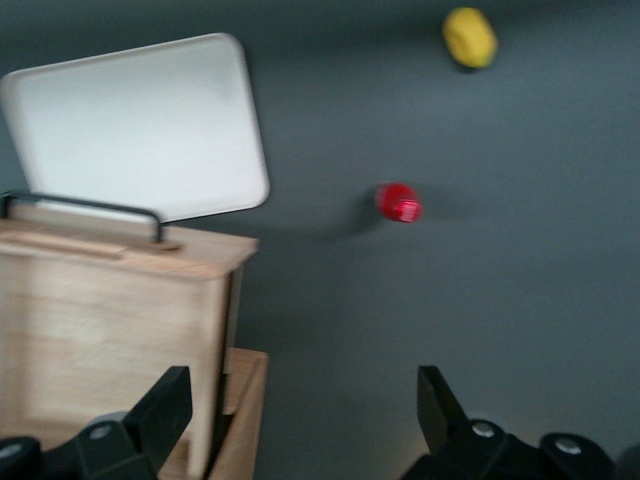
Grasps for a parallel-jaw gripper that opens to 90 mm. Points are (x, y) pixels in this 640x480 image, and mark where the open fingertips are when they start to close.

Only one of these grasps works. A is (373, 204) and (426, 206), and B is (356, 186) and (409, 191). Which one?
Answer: A

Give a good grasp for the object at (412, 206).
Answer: [[381, 183], [421, 226]]

